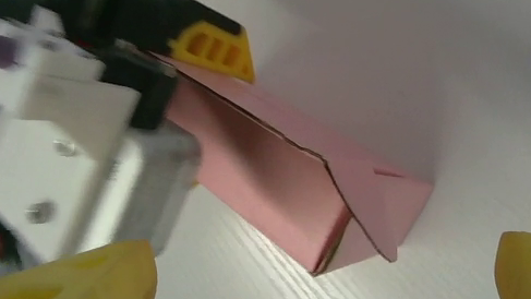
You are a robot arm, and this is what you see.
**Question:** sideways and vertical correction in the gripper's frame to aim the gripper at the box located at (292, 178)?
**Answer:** 1.0 cm to the left, then 2.4 cm down.

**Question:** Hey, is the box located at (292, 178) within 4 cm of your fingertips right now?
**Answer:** No.

